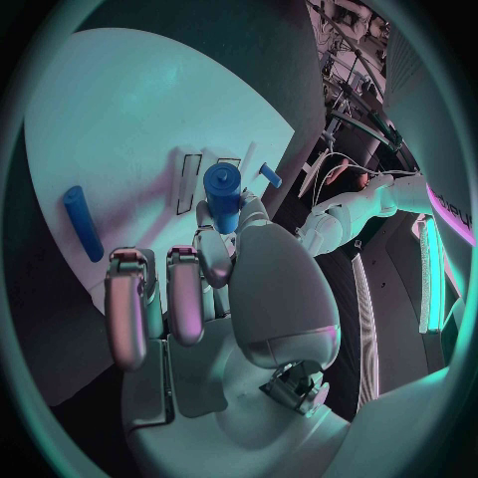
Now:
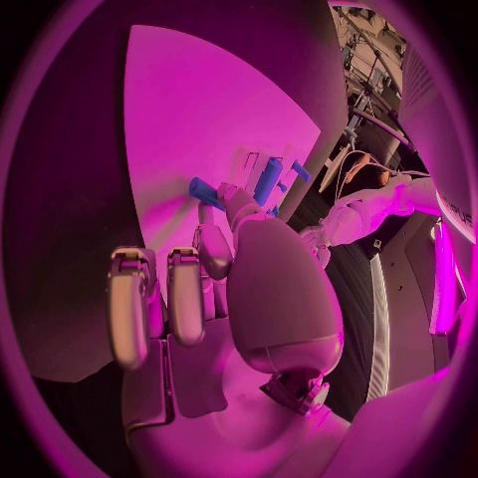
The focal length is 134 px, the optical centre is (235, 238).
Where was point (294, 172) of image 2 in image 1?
[263, 177]
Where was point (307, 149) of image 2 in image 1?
[278, 152]
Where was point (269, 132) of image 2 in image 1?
[220, 129]
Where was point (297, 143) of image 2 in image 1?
[264, 144]
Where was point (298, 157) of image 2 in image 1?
[266, 160]
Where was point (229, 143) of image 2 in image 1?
[158, 147]
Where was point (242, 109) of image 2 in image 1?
[170, 100]
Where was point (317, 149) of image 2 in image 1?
[291, 152]
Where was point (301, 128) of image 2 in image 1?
[268, 126]
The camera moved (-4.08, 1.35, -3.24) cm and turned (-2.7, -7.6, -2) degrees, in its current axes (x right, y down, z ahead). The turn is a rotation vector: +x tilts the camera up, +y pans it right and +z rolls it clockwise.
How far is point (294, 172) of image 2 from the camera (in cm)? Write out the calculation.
Same point in image 1: (263, 177)
Lens distortion: too large to triangulate
Depth ≈ 29.7 cm
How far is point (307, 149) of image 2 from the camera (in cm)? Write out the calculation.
Same point in image 1: (278, 152)
Lens distortion: too large to triangulate
Depth ≈ 27.2 cm
